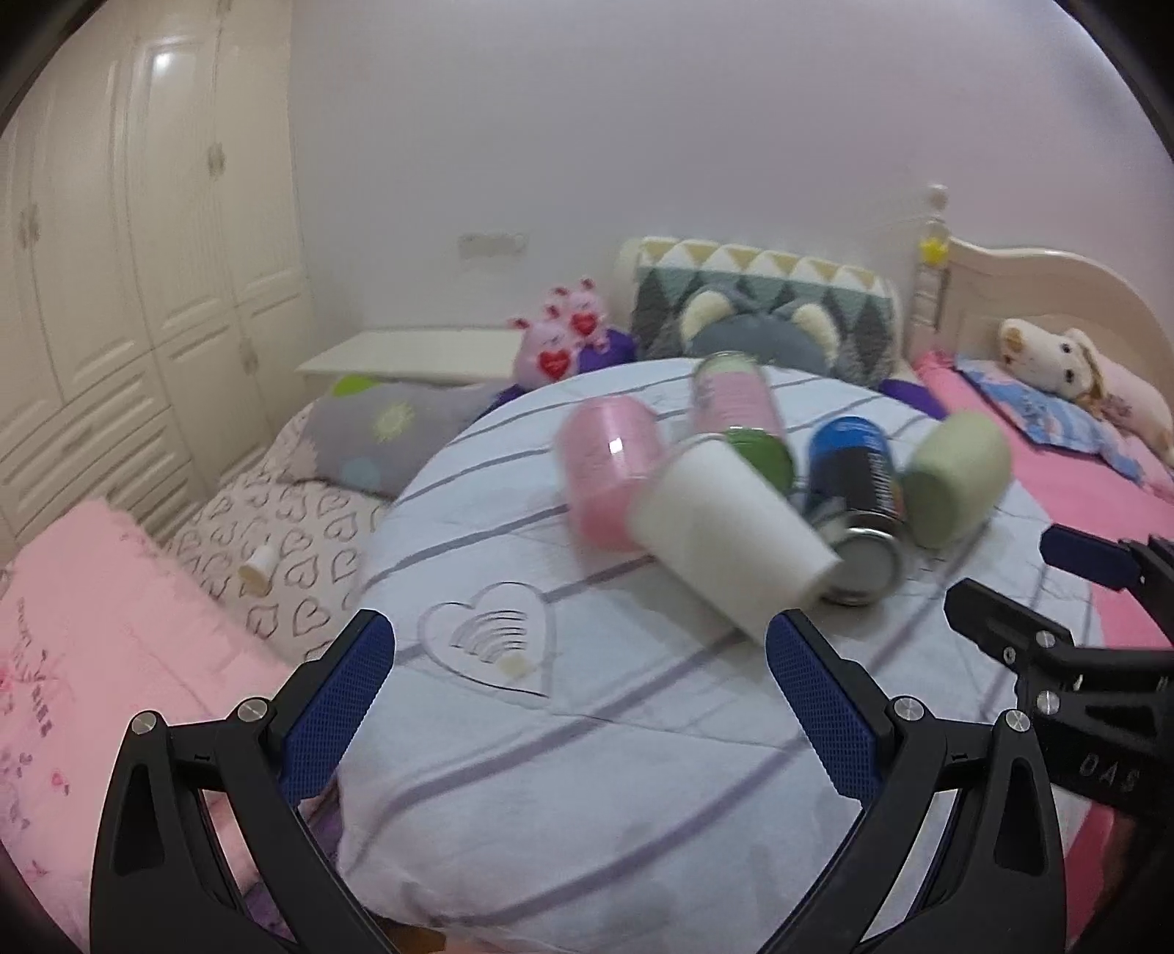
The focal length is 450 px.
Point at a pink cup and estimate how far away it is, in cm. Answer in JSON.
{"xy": [606, 470], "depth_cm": 22.4}
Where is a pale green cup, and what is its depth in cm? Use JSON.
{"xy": [954, 478], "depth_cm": 20.1}
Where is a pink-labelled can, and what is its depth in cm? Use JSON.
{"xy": [734, 401], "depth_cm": 26.4}
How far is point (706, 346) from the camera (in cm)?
90.6
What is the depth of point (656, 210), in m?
1.06
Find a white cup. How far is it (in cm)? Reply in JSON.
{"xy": [731, 536], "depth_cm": 18.2}
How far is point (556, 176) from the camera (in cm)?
108.7
